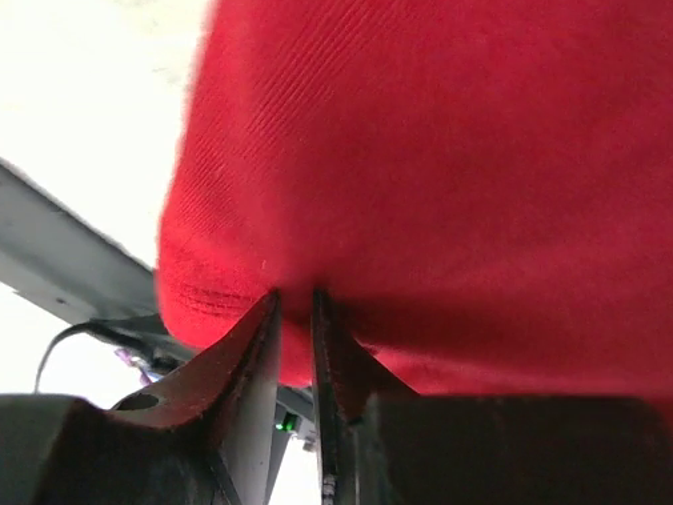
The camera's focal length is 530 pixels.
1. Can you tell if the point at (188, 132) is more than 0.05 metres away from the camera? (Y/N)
Y
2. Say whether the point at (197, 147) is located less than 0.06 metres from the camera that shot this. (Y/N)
N
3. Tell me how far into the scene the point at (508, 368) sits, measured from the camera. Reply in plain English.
From the viewpoint of this photo, the point at (508, 368) is 0.138 metres away.
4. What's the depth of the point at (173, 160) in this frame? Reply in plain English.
Along the camera's viewing axis, the point at (173, 160) is 0.114 metres out.
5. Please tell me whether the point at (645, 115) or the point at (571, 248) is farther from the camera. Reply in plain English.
Depth comparison of the point at (645, 115) and the point at (571, 248): the farther is the point at (571, 248).
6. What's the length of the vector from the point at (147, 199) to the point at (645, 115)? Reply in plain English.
The real-world distance between the point at (147, 199) and the point at (645, 115) is approximately 0.112 metres.
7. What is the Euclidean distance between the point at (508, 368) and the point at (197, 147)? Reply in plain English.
From the point at (508, 368) to the point at (197, 147) it is 0.096 metres.
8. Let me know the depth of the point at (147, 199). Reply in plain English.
The point at (147, 199) appears at a camera distance of 0.135 metres.
